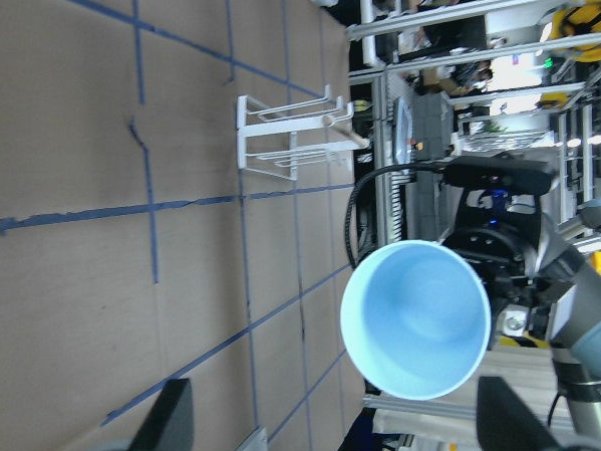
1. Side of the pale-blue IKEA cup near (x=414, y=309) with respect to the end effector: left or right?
right
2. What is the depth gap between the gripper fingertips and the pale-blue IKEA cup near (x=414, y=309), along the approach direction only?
14.4 centimetres
